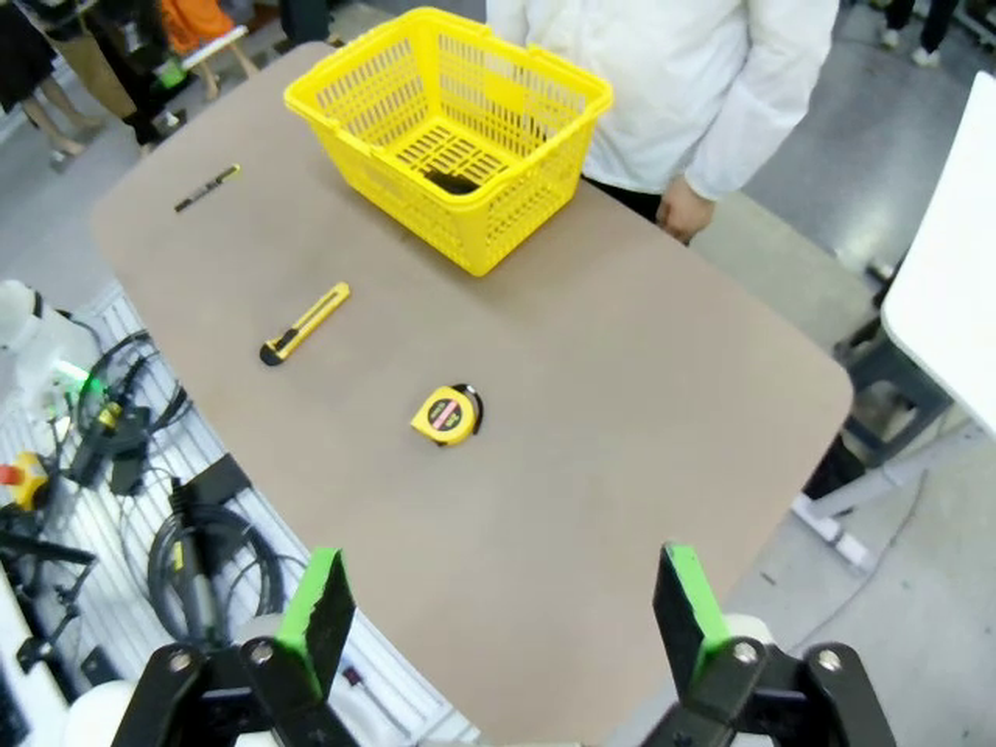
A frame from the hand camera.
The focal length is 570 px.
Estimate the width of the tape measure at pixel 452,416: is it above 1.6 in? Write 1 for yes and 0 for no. 1
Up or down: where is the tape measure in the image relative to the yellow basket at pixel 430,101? down
